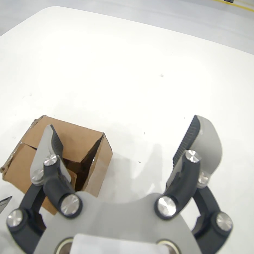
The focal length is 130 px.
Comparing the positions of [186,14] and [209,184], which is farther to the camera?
[186,14]

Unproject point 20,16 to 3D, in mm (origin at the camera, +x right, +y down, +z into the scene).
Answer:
(-1693, -1768, 1734)

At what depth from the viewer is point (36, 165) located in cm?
7.9

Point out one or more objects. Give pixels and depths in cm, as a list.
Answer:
- carton (80, 143): 11.8 cm

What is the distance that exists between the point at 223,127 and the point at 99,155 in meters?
0.216

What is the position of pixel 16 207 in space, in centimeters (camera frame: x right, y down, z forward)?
(-15.0, 11.2, 16.8)

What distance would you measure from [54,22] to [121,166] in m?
0.490

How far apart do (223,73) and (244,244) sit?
0.293 m

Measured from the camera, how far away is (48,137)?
0.311 feet

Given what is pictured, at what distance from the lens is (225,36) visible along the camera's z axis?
4.960 ft

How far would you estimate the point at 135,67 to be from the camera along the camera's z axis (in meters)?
0.289

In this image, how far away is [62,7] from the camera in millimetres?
423

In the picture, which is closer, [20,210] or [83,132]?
[20,210]

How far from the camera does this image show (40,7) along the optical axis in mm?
1864

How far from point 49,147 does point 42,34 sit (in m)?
0.442

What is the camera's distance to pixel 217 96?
0.258m

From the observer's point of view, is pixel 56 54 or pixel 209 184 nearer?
pixel 209 184

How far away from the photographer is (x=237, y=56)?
0.308 metres
